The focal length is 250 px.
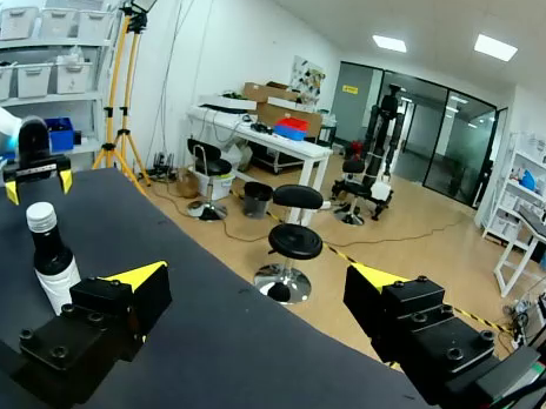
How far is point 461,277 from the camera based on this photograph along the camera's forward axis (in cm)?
181.1

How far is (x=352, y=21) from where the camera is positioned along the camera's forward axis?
9.615ft

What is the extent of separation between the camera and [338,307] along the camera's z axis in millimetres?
1431

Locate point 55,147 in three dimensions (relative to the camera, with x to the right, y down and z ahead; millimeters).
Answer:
(-1602, -381, 1274)

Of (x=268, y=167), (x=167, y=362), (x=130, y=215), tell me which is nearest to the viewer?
(x=167, y=362)

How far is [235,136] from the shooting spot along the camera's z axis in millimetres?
3087

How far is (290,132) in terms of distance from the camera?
203.1 centimetres

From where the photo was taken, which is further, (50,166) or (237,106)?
(237,106)

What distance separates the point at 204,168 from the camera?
1816 mm

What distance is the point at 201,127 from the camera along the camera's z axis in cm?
270.7

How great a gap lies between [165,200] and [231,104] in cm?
110.6

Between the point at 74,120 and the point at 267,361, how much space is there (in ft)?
7.823

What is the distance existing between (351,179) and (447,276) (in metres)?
1.622

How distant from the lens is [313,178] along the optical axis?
137.37 inches

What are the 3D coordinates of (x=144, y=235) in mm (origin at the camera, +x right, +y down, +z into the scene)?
(-293, 77, 513)

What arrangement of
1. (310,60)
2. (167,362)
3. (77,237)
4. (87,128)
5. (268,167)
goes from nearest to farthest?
(167,362), (77,237), (87,128), (268,167), (310,60)

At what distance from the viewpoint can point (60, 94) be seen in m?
1.117

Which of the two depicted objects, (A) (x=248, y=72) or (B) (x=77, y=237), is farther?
(A) (x=248, y=72)

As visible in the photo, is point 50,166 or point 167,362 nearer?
point 167,362

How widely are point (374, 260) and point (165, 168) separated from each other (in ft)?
7.822

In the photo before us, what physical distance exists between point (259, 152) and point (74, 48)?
8.797 feet

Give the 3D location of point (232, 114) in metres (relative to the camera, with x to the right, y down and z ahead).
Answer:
(-0.383, -0.852, 2.225)

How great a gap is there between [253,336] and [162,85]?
8.566 feet
